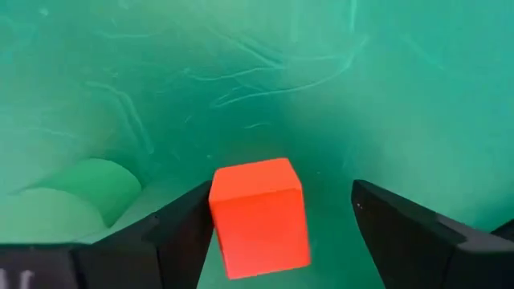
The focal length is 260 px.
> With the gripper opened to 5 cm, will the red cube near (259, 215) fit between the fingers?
yep
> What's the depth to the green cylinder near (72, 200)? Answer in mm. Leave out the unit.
75
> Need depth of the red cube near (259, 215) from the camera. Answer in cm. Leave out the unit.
8.4
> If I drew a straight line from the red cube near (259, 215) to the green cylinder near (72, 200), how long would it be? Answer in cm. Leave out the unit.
5.6
